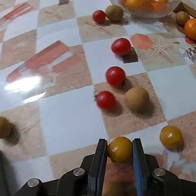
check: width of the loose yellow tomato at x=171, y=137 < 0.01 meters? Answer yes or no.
no
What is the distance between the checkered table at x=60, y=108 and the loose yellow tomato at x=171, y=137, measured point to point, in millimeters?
119
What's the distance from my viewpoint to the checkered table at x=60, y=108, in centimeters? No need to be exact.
15
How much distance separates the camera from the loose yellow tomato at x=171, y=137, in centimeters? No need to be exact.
14
